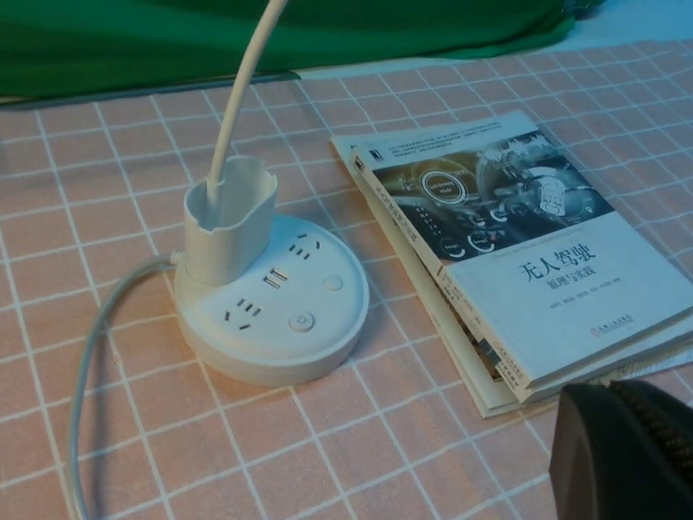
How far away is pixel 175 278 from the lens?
0.45m

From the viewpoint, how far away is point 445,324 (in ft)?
1.57

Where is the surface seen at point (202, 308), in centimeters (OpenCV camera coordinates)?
(-9.4, 3.2, 42.6)

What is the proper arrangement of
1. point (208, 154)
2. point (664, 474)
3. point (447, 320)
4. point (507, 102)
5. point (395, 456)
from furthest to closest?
1. point (507, 102)
2. point (208, 154)
3. point (447, 320)
4. point (395, 456)
5. point (664, 474)

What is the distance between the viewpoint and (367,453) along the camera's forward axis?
1.349 ft

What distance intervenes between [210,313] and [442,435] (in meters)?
0.17

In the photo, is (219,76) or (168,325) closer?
(168,325)

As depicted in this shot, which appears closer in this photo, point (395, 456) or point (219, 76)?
point (395, 456)

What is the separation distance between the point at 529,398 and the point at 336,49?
1.356 feet

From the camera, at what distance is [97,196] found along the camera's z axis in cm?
51.4

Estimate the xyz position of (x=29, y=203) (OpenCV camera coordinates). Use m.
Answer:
(-0.238, -0.042, 0.498)

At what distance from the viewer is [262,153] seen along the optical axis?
578mm

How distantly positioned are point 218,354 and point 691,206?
477 millimetres

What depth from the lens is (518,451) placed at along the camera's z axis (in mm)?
427

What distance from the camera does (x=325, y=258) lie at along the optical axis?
47.3 centimetres

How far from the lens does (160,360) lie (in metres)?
0.43

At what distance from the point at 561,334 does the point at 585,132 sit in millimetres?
317

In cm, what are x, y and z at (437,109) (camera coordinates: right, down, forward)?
(9.2, -15.2, 65.9)

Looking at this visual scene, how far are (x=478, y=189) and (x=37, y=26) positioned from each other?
38.0cm

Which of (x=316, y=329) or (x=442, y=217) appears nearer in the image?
(x=316, y=329)

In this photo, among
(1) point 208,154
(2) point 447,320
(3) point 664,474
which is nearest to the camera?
(3) point 664,474

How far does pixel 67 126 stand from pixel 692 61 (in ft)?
2.41

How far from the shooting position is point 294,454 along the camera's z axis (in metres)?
0.40
